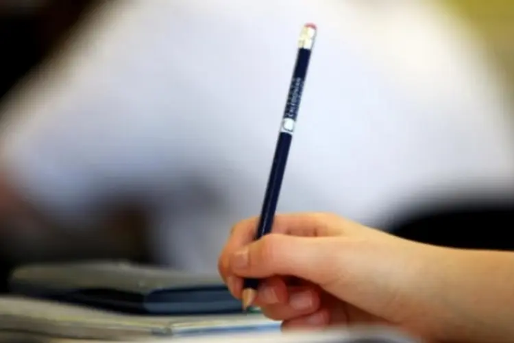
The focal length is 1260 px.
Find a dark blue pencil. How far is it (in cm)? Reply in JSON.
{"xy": [282, 149], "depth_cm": 75.7}
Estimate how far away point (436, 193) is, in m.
1.019
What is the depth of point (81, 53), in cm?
96.5
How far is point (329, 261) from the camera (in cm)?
74.2
